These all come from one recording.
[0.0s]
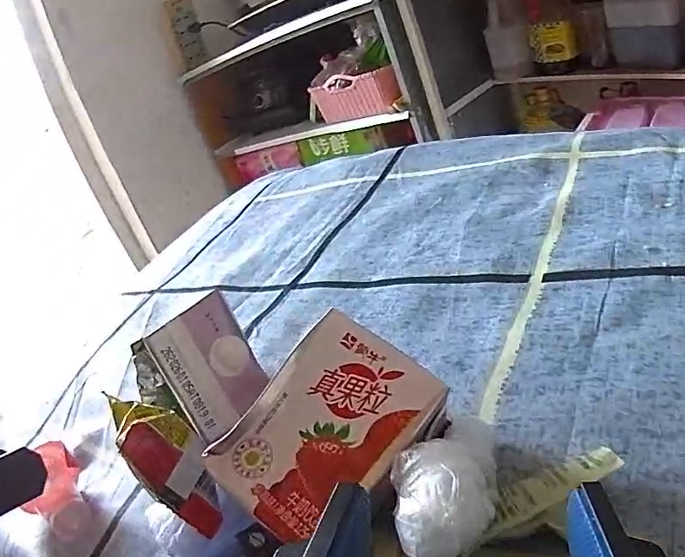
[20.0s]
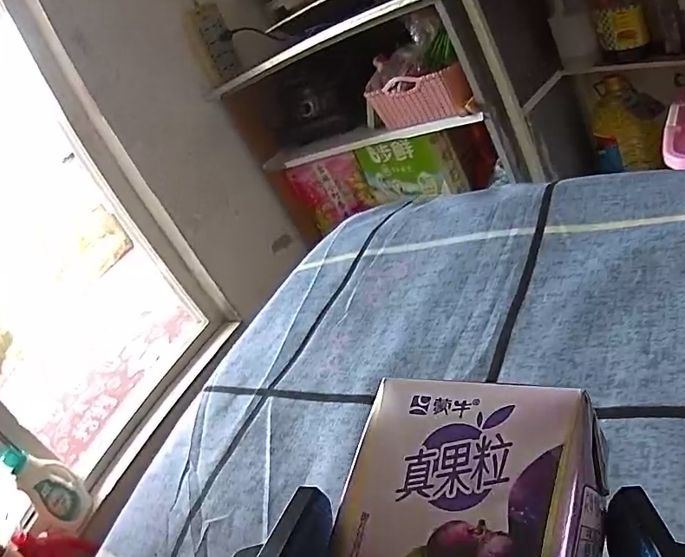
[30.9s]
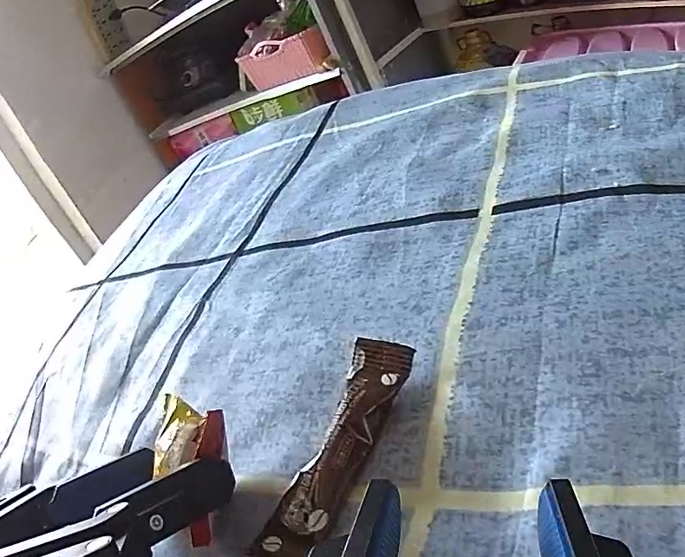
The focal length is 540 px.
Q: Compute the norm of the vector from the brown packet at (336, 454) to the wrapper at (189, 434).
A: My estimate is 5.6 cm.
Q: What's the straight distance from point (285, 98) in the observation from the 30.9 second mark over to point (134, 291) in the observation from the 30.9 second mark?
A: Straight line: 95.6 cm.
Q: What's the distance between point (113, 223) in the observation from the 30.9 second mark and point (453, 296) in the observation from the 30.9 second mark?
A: The distance is about 139.9 cm.
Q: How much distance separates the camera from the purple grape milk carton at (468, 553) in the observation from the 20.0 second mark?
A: Depth: 8.9 cm.
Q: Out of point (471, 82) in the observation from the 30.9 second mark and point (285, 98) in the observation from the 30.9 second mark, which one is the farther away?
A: Point (285, 98) in the observation from the 30.9 second mark sits farther back.
